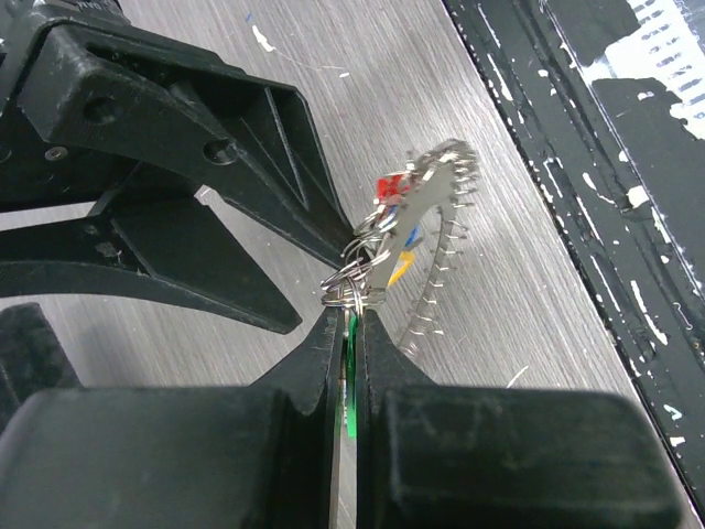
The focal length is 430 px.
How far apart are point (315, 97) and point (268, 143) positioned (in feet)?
0.813

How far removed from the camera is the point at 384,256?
0.529 feet

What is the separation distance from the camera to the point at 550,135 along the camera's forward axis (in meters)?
0.326

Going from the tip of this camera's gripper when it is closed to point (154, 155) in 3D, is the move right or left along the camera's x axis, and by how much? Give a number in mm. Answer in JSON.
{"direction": "left", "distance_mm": 51}

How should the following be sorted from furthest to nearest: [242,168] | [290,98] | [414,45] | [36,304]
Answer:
[36,304] > [414,45] > [290,98] > [242,168]

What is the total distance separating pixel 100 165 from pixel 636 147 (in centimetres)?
33.4

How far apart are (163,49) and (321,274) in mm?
279

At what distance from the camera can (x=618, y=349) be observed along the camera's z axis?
319 millimetres

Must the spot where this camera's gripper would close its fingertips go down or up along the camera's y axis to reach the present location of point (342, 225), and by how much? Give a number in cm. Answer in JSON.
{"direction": "up", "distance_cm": 3.3}

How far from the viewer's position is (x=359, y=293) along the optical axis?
0.477 feet

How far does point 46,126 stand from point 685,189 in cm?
36.3

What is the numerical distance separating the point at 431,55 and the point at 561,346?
0.831 feet

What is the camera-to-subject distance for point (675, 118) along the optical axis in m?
0.298

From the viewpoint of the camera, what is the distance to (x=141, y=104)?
10.2 centimetres

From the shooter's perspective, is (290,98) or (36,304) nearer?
(290,98)

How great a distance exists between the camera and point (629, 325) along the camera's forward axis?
0.314 m

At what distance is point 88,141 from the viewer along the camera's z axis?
10.3cm

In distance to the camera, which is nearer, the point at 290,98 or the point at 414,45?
the point at 290,98

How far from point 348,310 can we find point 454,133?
0.841ft

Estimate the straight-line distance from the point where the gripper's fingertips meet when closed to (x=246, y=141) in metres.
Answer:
0.071

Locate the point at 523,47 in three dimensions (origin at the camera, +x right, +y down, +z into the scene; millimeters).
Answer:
(131, -167, 328)

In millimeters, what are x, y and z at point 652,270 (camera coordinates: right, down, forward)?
(216, 3, 308)

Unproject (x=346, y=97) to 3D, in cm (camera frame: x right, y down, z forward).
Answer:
(-0.6, -14.7, 37.5)

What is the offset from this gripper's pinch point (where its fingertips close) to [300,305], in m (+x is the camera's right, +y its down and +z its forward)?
(-0.046, 0.019, 0.247)

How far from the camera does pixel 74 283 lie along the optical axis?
144mm

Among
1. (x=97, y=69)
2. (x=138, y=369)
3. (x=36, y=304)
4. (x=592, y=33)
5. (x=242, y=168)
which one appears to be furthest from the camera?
(x=138, y=369)

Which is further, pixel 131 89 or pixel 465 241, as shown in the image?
pixel 465 241
